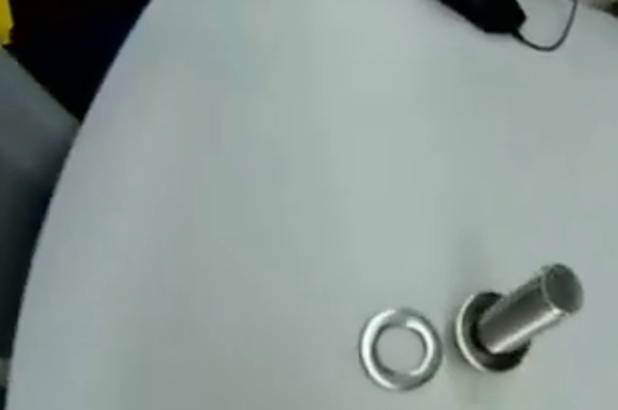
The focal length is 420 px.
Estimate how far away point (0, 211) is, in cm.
18.1
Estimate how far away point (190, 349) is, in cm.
16.8
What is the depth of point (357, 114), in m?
0.235
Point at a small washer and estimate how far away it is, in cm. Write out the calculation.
Location: (397, 381)
Endpoints: (359, 349), (439, 349)
Size in pixels = 439 - 359 = 80 px
Real size ≈ 3.5 cm
Depth = focal length · real size / size in pixels = 420 · 3.5 / 80 = 18.4 cm
